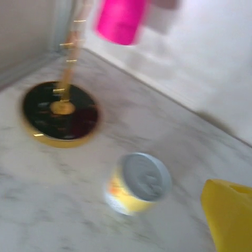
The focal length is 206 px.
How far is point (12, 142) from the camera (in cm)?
33.7
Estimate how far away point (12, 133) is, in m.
0.348
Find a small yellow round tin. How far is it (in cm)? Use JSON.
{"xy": [139, 183], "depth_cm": 27.9}
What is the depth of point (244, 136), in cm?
49.9
